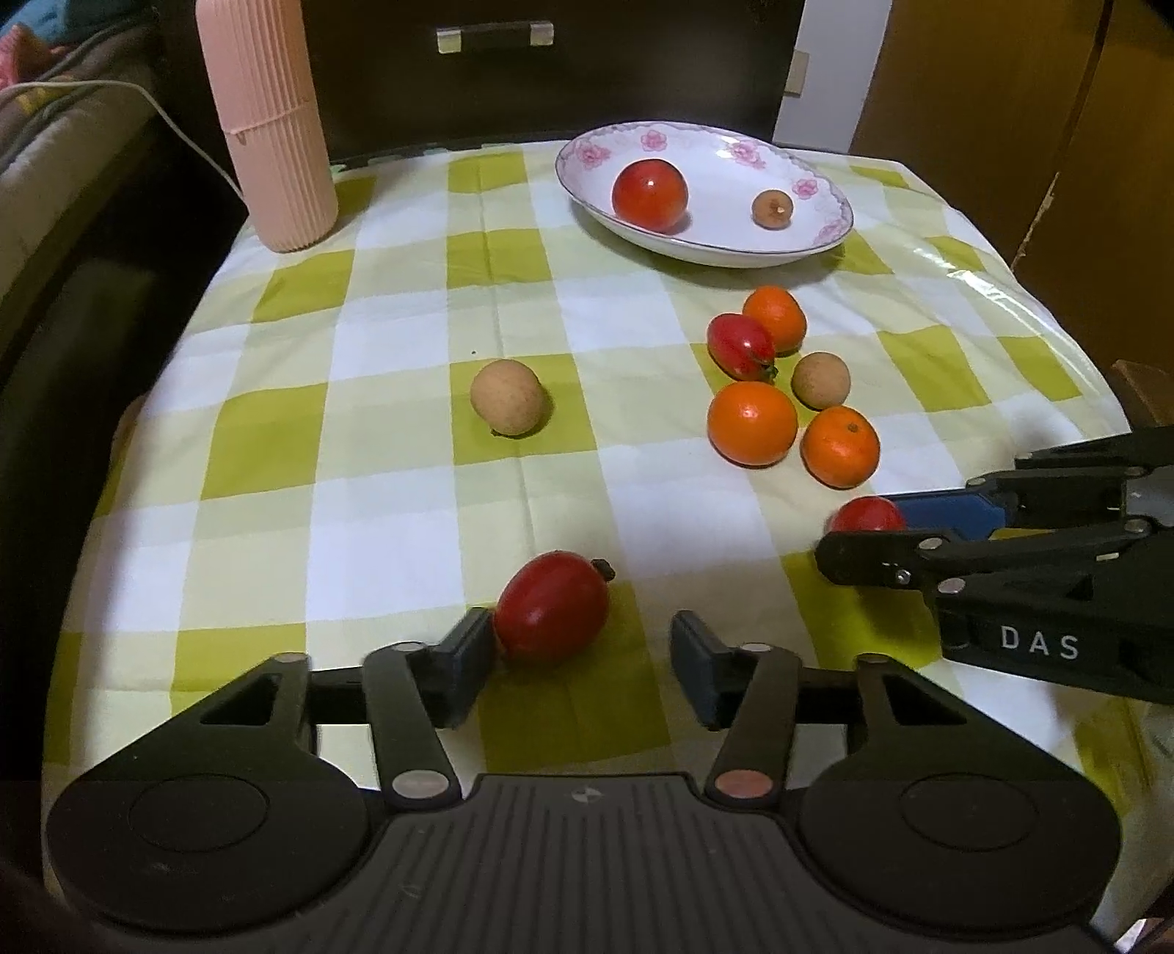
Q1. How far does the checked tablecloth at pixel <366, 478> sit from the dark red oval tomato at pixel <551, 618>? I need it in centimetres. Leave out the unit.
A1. 9.9

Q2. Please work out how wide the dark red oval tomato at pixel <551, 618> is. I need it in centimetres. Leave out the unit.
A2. 3.2

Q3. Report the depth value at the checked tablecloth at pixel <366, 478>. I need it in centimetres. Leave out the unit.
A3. 20.0

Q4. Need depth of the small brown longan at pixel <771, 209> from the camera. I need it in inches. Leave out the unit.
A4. 11.4

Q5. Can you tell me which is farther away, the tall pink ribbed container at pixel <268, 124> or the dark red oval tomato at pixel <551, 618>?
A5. tall pink ribbed container

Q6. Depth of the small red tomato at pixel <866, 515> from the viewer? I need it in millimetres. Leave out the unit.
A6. 171

